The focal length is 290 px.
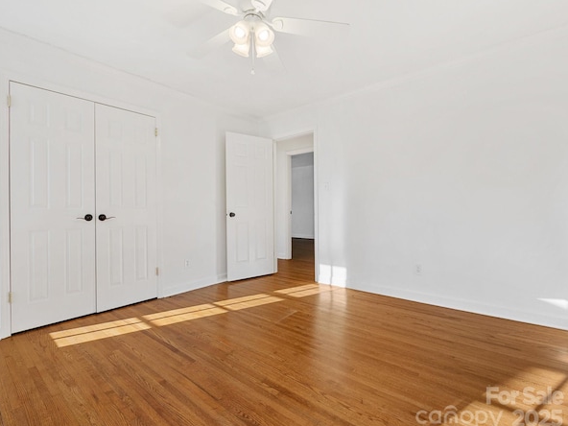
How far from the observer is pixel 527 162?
275 centimetres

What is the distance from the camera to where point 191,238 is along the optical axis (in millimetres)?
3951

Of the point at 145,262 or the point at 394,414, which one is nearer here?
the point at 394,414

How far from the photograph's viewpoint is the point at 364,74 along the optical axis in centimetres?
339

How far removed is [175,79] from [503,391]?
4.10 metres

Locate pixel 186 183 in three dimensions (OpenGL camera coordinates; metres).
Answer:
(-1.34, 0.40, -3.90)

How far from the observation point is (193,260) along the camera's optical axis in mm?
3971

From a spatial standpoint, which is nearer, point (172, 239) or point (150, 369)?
point (150, 369)

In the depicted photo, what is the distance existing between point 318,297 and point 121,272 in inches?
91.4

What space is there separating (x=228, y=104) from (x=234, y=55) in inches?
55.0

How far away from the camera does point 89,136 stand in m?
2.96

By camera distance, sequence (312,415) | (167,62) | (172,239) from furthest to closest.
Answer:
1. (172,239)
2. (167,62)
3. (312,415)

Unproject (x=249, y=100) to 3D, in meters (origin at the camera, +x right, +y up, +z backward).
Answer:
(-0.50, 1.63, -4.13)

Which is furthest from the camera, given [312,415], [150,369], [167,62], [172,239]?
[172,239]

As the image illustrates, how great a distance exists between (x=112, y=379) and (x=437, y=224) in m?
3.33

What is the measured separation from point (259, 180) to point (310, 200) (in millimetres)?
5476

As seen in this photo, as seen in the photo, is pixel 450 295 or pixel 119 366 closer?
pixel 119 366

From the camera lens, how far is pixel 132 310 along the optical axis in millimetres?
3128

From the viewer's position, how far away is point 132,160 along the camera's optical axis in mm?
3311

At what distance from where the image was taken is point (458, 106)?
10.2 ft

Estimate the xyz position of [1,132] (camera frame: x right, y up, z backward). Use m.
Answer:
(-2.44, 0.69, -2.42)

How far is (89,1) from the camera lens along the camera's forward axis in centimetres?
211

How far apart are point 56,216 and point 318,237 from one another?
3.14 metres
